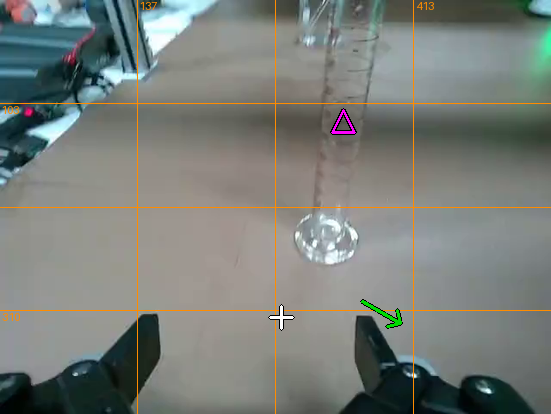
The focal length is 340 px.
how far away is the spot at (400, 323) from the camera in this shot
259 millimetres.
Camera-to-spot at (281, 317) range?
The camera is 263 millimetres from the spot at (281, 317).
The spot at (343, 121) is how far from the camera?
About 226 millimetres from the camera.
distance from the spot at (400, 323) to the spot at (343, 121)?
Roughly 160 millimetres in a straight line.
